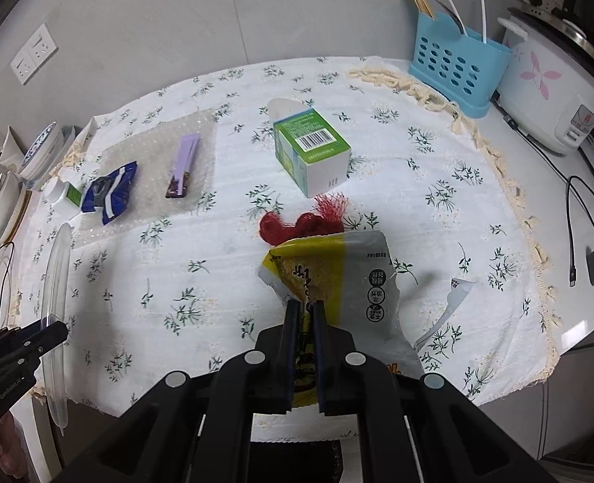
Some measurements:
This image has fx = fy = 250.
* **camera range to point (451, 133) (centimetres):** 27.7
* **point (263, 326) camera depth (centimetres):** 20.3
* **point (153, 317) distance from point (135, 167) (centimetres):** 20.9
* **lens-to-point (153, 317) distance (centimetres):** 21.4
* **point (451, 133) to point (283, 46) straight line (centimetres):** 32.7
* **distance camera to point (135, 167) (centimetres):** 28.8
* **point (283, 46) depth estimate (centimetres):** 36.2
